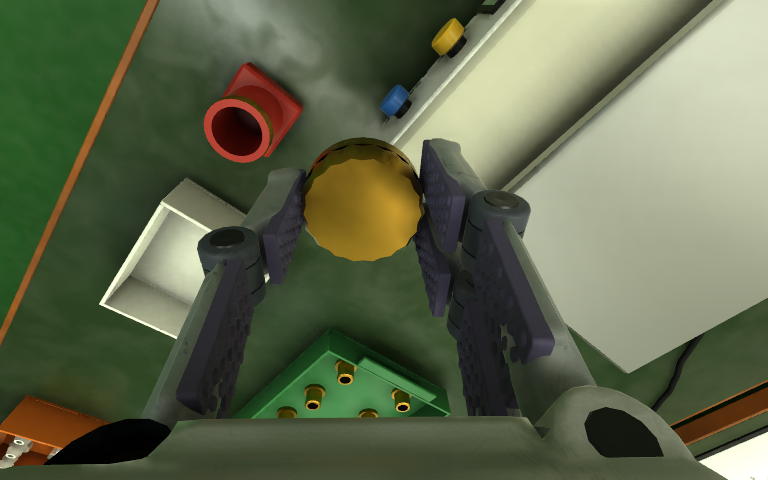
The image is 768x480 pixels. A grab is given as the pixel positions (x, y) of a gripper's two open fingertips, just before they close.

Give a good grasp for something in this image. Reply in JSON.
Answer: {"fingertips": [[208, 85], [291, 147]]}

